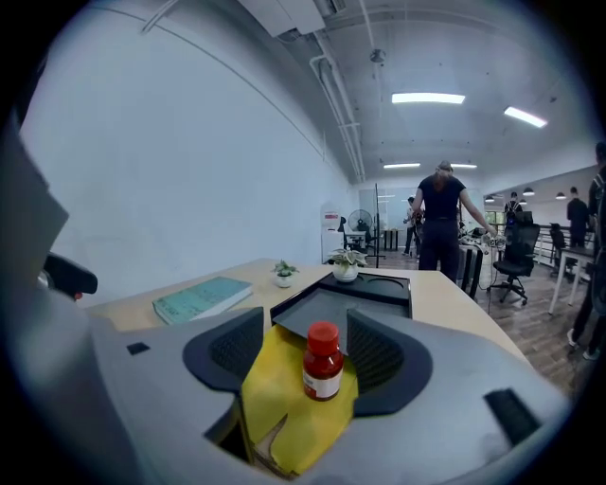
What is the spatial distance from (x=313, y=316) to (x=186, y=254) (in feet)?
2.15

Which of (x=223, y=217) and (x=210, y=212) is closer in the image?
(x=210, y=212)

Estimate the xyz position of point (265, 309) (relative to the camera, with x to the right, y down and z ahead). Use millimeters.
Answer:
(-100, 187, 352)

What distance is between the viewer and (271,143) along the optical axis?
1.11 meters

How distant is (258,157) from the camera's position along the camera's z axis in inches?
38.53

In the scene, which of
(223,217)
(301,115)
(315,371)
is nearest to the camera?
(315,371)

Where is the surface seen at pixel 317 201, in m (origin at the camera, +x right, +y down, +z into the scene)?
(0.222, -0.575, 2.102)

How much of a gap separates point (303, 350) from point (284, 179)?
136.0cm

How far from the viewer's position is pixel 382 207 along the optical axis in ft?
15.43

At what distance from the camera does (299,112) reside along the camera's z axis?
160.6cm

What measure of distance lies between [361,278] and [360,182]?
549.1cm

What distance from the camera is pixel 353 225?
5056 millimetres

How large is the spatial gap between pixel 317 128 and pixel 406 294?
2.90 meters

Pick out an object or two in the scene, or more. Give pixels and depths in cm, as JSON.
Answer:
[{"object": "bottle", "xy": [324, 362], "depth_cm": 11.8}]

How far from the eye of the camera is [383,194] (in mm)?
4601

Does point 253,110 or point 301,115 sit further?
point 301,115

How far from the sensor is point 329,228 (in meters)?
2.19

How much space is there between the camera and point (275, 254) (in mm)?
1183
